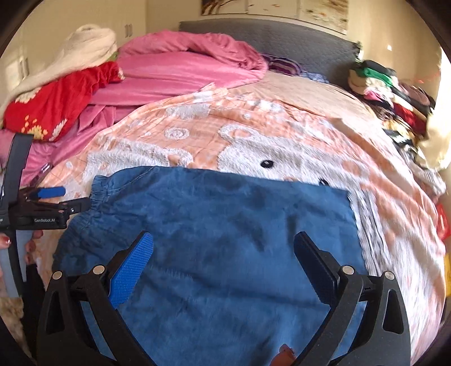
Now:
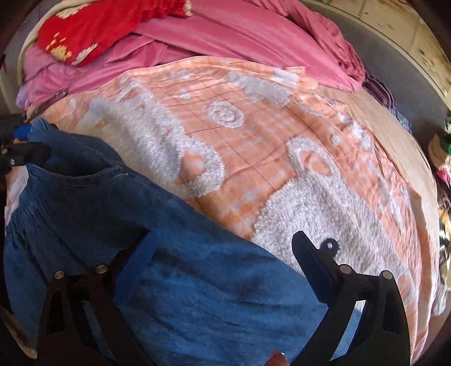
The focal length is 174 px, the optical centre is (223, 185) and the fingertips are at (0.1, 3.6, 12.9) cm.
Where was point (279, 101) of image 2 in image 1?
[204, 113]
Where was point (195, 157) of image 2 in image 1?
[174, 155]
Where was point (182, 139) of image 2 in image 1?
[162, 150]
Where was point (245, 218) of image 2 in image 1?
[212, 166]
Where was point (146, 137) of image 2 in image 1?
[142, 157]
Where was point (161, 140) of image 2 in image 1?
[151, 155]
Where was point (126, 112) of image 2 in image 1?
[120, 152]
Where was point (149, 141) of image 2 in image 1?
[145, 158]
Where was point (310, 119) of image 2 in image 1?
[226, 113]
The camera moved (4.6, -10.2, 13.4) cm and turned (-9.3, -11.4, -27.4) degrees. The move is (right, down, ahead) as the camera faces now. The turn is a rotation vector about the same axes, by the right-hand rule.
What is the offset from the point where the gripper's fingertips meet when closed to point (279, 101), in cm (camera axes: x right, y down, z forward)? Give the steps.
Match in image 1: (204, 113)
Lens distortion: too large to triangulate
Estimated depth ≈ 28.4 cm
Right of the camera ≈ 10.3 cm
Down from the camera ≈ -15.6 cm
Offset = (right, down, depth) − fingertips = (10.3, -15.6, 28.4) − (0.1, 3.6, 12.9) = (10.2, -19.2, 15.5) cm
Between the fingers? no
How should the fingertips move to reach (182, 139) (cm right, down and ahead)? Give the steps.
Match in image 1: (162, 150)
Lens distortion: small
With the camera's turn undone = (162, 150) rotated by (9.3, 11.4, 27.4) degrees = (225, 105)
Disparity in x = 225 − 182 = 43 px
Pixels from centre = 225 − 223 = 2 px
Depth = (focal length × move right − pixels from centre × move ahead) ÷ disparity = (174 × 4.6 − 2 × 13.4) ÷ 43 = (800.4 − 26.8) ÷ 43 = 773.6 ÷ 43 = 18.0 cm
Right of the camera ≈ -4.5 cm
Down from the camera ≈ -5.0 cm
Offset = (right, down, depth) − fingertips = (-4.5, -5.0, 18.0) − (0.1, 3.6, 12.9) = (-4.6, -8.6, 5.1) cm
Between the fingers? no
